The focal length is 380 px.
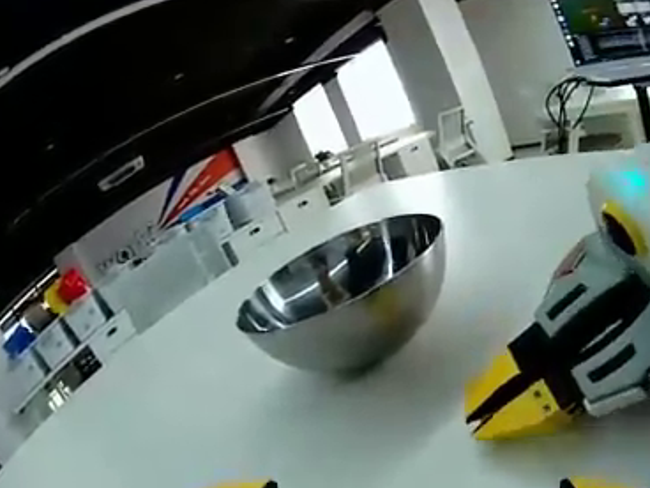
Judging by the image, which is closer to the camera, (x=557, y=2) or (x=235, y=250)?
(x=557, y=2)

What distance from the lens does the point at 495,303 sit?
0.319m

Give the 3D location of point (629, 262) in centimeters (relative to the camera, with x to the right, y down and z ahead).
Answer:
(13.7, 0.3, 13.0)

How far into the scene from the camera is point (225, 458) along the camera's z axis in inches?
11.68

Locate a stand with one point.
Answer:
(647,112)

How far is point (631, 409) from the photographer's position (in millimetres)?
142

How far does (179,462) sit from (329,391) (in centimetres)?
18.6

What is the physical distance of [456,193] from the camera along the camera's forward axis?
0.773m

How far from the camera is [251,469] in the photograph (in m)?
0.266

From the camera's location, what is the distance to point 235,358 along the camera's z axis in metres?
0.501

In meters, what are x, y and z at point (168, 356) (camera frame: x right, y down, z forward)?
(-0.326, 0.206, 0.687)

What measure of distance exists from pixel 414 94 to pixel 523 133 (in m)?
1.468

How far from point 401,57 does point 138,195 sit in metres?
6.092

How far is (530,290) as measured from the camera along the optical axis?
307 millimetres

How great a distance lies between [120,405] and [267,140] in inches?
275.91

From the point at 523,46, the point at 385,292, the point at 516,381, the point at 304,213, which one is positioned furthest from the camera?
the point at 523,46

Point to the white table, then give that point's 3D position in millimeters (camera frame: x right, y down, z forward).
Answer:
(410, 474), at (46, 138, 190)

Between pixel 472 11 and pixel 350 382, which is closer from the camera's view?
pixel 350 382

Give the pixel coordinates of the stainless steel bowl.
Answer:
(343, 290)

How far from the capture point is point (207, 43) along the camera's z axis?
11.928 ft
